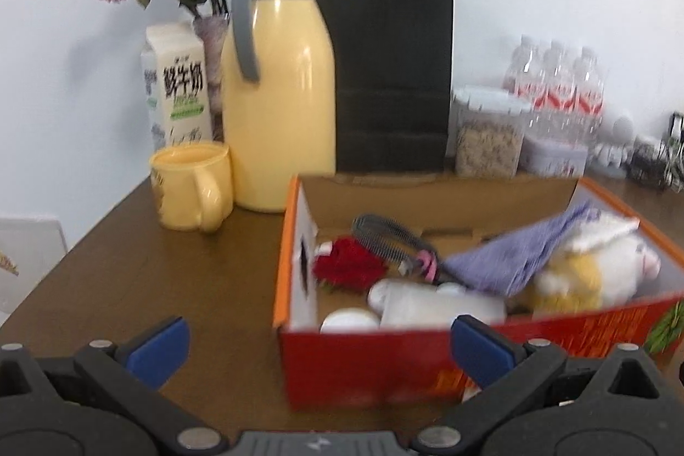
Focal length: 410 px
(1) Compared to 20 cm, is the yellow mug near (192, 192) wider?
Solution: No
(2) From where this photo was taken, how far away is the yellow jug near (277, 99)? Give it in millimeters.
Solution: Close to 437 mm.
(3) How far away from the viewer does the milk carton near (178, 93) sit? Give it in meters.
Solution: About 0.520 m.
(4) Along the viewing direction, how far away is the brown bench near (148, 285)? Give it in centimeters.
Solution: I'd estimate 35.8 cm.
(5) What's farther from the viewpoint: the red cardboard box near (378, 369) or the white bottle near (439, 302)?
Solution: The white bottle is farther.
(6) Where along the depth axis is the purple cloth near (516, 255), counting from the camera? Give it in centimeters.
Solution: Roughly 26.8 cm.
